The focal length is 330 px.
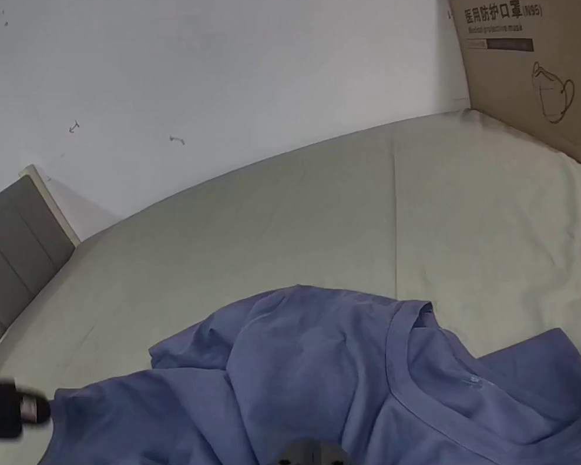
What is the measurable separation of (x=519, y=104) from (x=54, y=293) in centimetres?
127.5

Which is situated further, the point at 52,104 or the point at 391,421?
the point at 52,104

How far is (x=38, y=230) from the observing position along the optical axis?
3.275 feet

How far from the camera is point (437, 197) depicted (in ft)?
1.56

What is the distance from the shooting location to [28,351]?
1.783ft

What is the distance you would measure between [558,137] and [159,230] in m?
0.93

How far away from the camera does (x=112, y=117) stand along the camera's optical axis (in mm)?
999

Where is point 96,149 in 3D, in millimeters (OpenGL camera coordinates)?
(-672, 318, -1046)

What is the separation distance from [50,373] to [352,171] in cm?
67.6

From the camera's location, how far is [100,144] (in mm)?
1039

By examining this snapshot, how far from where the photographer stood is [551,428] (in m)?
0.14

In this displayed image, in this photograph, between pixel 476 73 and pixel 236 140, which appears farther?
pixel 236 140

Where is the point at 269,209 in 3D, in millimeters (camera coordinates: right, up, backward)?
(-39, 44, -642)

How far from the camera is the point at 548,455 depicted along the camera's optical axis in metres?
0.13

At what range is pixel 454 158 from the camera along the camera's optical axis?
592mm

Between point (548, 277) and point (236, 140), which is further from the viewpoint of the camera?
point (236, 140)

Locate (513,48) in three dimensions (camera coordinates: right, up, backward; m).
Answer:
(0.479, 0.445, -0.582)

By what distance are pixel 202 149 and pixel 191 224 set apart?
402mm

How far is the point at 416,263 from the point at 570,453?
0.26 meters

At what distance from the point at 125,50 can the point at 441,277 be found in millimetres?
1088

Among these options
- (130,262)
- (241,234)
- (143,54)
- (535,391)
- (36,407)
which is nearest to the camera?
(535,391)

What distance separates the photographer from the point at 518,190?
0.43 m

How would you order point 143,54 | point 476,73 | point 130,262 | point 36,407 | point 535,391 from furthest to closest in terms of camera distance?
point 143,54 → point 476,73 → point 130,262 → point 36,407 → point 535,391
